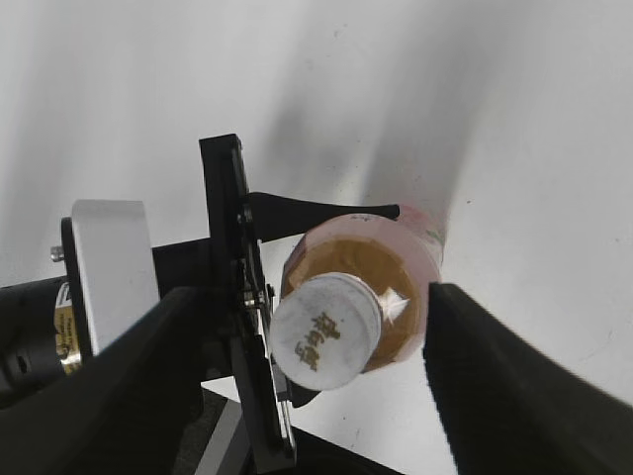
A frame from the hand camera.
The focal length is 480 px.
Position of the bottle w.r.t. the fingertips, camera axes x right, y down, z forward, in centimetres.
1.0, 0.2, 1.5
